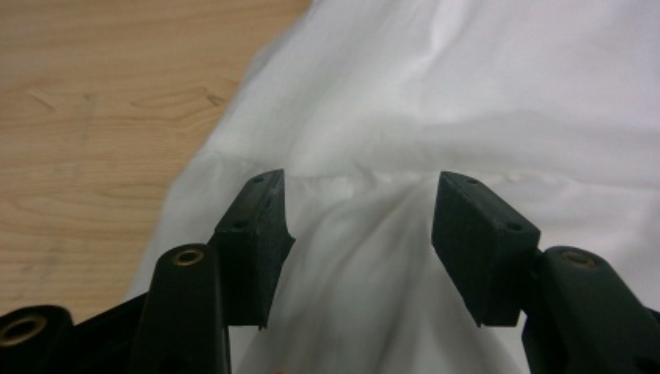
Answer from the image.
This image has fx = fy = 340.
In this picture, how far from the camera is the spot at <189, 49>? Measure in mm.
182 mm
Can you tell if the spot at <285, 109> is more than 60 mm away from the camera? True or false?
true
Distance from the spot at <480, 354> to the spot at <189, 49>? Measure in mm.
191 mm
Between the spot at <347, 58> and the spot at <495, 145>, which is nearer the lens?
the spot at <495, 145>
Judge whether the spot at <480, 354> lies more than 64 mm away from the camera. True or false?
true
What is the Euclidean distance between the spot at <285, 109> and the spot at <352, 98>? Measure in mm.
32 mm
